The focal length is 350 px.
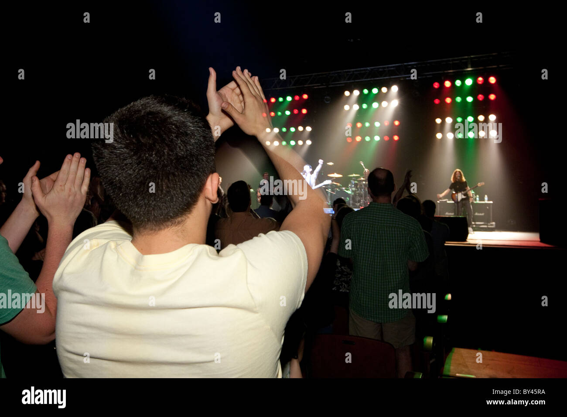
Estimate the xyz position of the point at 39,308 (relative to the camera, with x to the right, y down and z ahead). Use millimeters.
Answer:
(-680, 278, 986)

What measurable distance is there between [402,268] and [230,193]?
1.59 meters

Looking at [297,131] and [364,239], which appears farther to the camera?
[297,131]

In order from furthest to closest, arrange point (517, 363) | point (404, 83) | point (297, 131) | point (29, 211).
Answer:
point (297, 131)
point (404, 83)
point (517, 363)
point (29, 211)

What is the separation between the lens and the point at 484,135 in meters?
10.3

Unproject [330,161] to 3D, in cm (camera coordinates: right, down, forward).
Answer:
(161, -161, 1205)

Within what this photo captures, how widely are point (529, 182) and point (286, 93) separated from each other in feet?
25.5

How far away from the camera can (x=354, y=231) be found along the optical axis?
10.0 feet

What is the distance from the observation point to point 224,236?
318 centimetres

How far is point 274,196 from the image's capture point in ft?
22.7

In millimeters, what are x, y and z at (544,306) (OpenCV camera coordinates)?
(3842, 1445, 5207)

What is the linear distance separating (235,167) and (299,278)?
1195cm

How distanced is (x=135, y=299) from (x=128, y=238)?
0.28 metres

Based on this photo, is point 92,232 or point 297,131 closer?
point 92,232

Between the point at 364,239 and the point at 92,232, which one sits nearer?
the point at 92,232

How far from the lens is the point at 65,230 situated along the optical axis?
3.34 feet

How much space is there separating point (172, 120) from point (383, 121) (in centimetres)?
1042

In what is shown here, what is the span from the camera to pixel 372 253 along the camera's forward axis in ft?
9.70

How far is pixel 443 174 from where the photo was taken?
11352mm

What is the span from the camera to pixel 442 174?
11.4 meters

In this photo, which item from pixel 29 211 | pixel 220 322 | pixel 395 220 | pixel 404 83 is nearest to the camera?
pixel 220 322

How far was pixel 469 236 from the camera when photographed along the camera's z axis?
340 inches

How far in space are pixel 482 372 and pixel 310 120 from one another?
970cm
